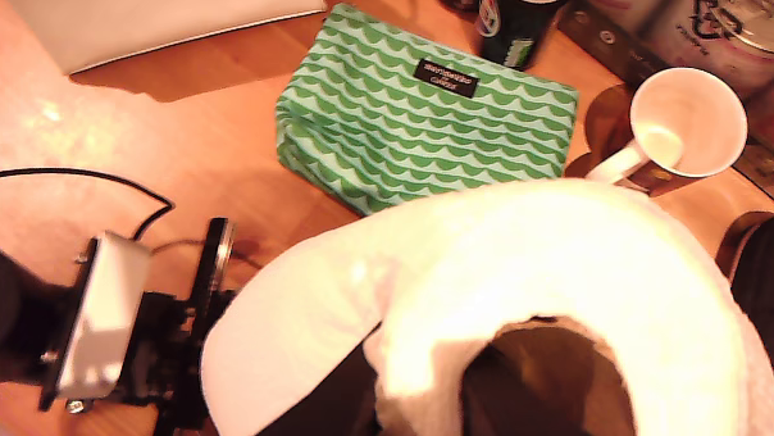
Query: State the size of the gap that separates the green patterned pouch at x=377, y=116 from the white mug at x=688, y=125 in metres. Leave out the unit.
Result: 0.019
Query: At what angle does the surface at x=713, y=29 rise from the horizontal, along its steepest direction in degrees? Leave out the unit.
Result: 87
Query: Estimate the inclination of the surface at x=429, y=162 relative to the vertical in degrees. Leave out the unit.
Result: 68
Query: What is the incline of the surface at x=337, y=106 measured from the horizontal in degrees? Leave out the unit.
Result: 20
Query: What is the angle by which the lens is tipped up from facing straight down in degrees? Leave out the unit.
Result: 14
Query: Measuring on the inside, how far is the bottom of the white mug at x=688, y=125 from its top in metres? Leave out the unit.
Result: 0.070
